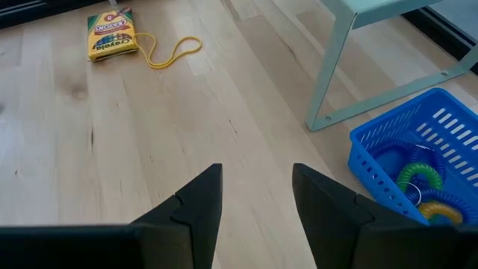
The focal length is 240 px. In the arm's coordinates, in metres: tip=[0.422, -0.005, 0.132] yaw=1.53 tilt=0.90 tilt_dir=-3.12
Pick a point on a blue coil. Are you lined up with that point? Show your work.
Blue coil: at (434, 194)
Where the gripper would land if it went straight down: (261, 229)
Offset right in the image: about 0.156 m
Offset up in the image: about 0.024 m
Image right, in the arm's axes = (cos(yaw), sin(yaw)) = (cos(1.53), sin(1.53)) = (0.041, 0.999)
Image up, in the arm's axes = (-sin(yaw), cos(yaw)) = (-0.999, 0.041)
Move = offset right * image right + offset up * image up = 0.156 * (0.041, 0.999) + 0.024 * (-0.999, 0.041) = (-0.018, 0.157) m
New position = tip + move = (0.422, -0.005) + (-0.018, 0.157) = (0.404, 0.152) m
Length of the move = sqrt((-0.018)^2 + 0.157^2) = 0.158 m
Lined up (within 0.02 m)? 0.158 >= 0.02, so no
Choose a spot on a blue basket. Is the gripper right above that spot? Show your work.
Blue basket: at (432, 119)
Where the gripper would land if it went straight down: (261, 229)
Offset right in the image: about 0.182 m
Offset up in the image: about 0.101 m
Image right, in the arm's axes = (cos(yaw), sin(yaw)) = (cos(1.53), sin(1.53)) = (0.041, 0.999)
Image up, in the arm's axes = (-sin(yaw), cos(yaw)) = (-0.999, 0.041)
Move = offset right * image right + offset up * image up = 0.182 * (0.041, 0.999) + 0.101 * (-0.999, 0.041) = (-0.093, 0.186) m
New position = tip + move = (0.422, -0.005) + (-0.093, 0.186) = (0.329, 0.181) m
Length of the move = sqrt((-0.093)^2 + 0.186^2) = 0.208 m
Lined up (within 0.02 m)? 0.208 >= 0.02, so no
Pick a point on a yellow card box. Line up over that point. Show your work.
Yellow card box: at (110, 25)
Where the gripper would land if it went straight down: (261, 229)
Offset right in the image: about -0.228 m
Offset up in the image: about 0.306 m
Image right, in the arm's axes = (cos(yaw), sin(yaw)) = (cos(1.53), sin(1.53)) = (0.041, 0.999)
Image up, in the arm's axes = (-sin(yaw), cos(yaw)) = (-0.999, 0.041)
Move = offset right * image right + offset up * image up = -0.228 * (0.041, 0.999) + 0.306 * (-0.999, 0.041) = (-0.315, -0.215) m
New position = tip + move = (0.422, -0.005) + (-0.315, -0.215) = (0.107, -0.220) m
Length of the move = sqrt((-0.315)^2 + (-0.215)^2) = 0.381 m
Lined up already (within 0.02 m)? 0.381 >= 0.02, so no
